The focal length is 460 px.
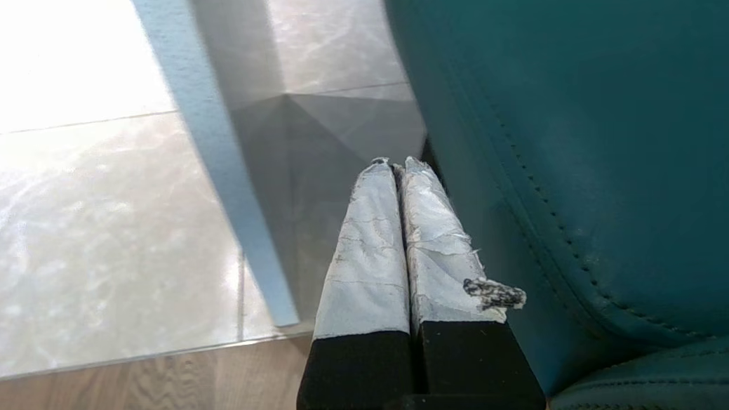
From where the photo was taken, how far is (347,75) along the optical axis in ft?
4.00

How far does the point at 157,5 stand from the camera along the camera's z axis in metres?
0.32

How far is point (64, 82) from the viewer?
1.22 m

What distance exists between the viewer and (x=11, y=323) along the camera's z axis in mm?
785

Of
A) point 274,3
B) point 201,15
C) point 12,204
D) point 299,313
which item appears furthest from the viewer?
point 274,3

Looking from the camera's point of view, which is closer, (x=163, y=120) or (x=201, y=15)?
(x=201, y=15)

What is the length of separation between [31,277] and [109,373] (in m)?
0.28

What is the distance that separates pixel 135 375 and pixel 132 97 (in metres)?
0.75

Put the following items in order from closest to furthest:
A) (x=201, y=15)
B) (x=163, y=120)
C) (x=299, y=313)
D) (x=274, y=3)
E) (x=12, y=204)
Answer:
(x=201, y=15) → (x=299, y=313) → (x=12, y=204) → (x=163, y=120) → (x=274, y=3)

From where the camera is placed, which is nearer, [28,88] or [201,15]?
[201,15]

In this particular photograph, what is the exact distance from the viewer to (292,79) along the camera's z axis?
120.8cm

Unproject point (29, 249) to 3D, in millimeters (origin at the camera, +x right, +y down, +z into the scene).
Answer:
(-664, 88, 882)

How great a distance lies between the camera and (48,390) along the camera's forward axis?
2.347ft

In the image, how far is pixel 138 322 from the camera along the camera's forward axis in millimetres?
787

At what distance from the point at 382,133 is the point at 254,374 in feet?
1.98

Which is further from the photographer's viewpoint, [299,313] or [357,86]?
[357,86]

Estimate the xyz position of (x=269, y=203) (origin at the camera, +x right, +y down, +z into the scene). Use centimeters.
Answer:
(-12.4, -0.3, 59.1)

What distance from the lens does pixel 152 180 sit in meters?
0.99

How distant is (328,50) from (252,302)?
78.8cm

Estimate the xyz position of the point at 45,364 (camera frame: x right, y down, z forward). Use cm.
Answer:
(-53.0, 26.4, 74.1)

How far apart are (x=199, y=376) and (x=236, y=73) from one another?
1.647 ft

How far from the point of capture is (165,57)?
0.36 meters

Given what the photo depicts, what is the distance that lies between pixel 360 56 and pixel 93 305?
0.90 meters
